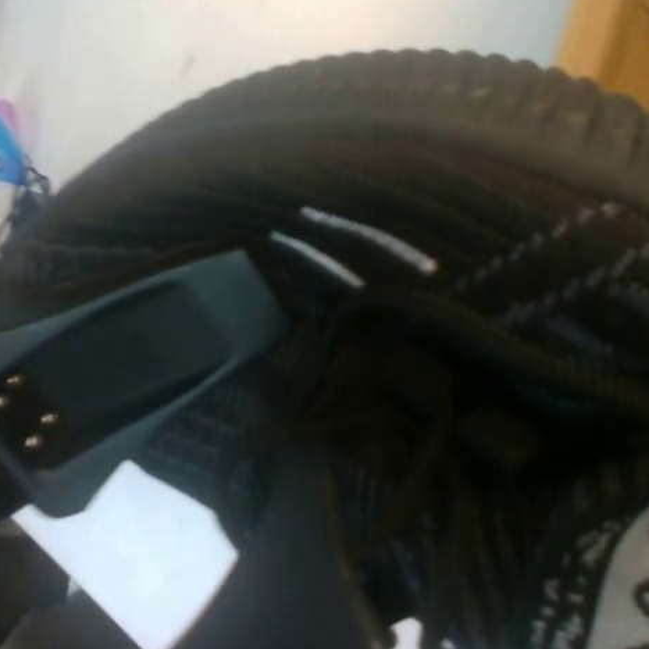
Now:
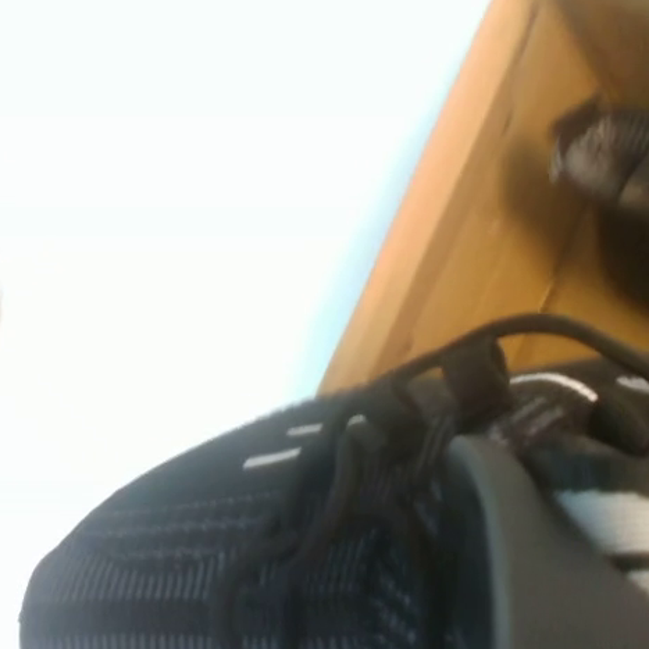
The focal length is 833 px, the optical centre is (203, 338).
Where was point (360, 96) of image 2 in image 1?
out of view
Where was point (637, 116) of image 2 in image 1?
out of view
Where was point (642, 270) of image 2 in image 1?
out of view
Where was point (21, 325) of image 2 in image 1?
hidden
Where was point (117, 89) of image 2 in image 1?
out of view
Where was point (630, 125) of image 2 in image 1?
out of view
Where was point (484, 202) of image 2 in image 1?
out of view
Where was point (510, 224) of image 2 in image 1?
out of view
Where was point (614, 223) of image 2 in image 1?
out of view
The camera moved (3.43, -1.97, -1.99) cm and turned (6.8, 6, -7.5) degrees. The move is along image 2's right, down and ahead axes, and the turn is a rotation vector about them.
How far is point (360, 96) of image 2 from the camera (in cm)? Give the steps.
Match in image 1: out of view, so can't triangulate
Depth ≈ 55.6 cm
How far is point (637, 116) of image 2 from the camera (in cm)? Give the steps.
Match in image 1: out of view, so can't triangulate
Depth ≈ 30.9 cm
